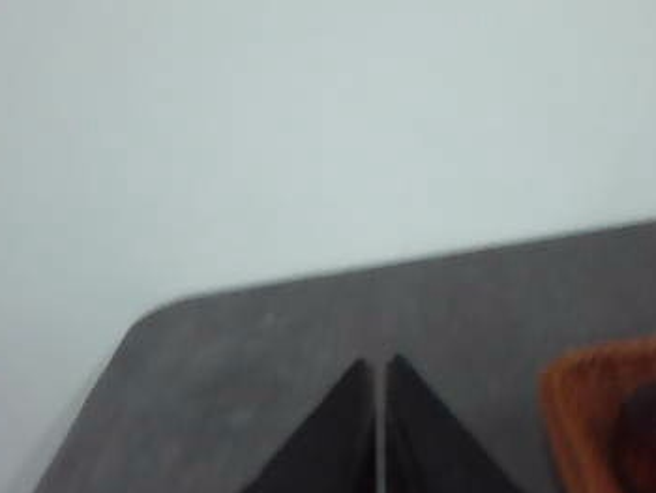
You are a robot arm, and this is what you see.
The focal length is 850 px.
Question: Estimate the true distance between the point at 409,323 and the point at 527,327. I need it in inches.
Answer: 3.8 inches

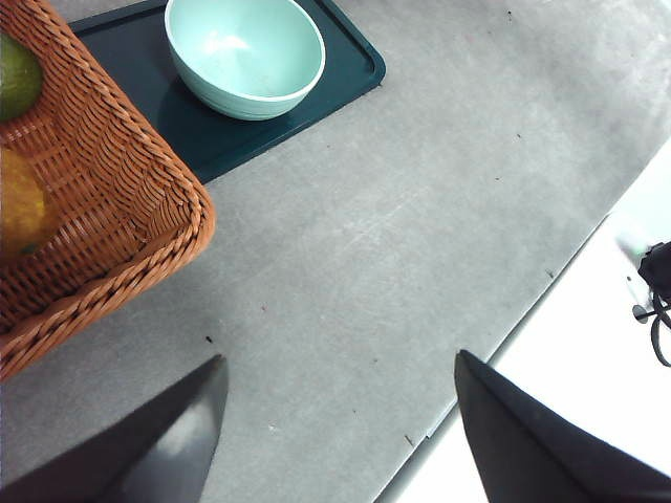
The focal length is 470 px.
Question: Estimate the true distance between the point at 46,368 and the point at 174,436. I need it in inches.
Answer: 9.4 inches

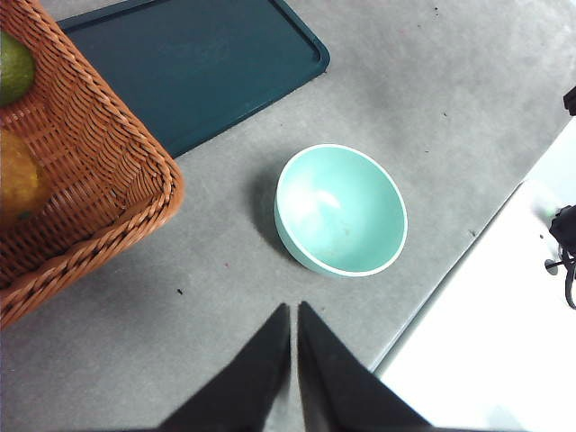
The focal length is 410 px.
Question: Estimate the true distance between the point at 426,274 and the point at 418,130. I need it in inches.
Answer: 7.1 inches

